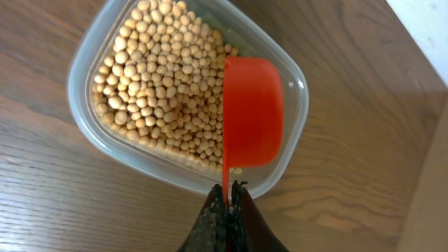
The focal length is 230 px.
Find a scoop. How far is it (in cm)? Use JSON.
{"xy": [253, 93], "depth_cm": 10.3}
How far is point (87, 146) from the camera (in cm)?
18.2
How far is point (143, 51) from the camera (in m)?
0.14
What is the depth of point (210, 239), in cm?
6.1
